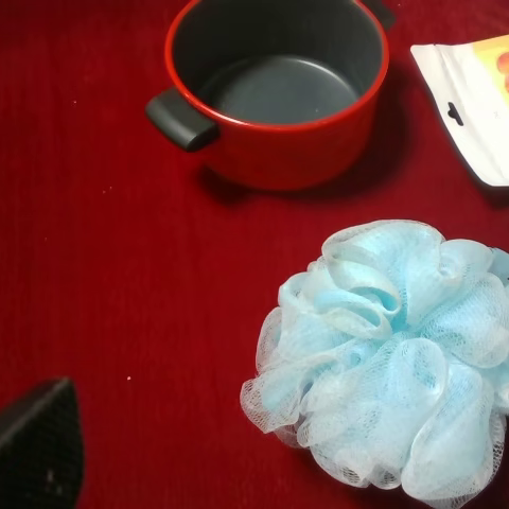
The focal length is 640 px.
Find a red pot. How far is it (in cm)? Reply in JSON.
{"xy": [285, 150], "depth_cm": 40.6}
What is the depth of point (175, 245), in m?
0.429
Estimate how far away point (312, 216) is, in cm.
44.6
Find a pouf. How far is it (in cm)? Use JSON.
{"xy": [399, 361], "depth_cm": 27.9}
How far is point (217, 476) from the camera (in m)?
0.346
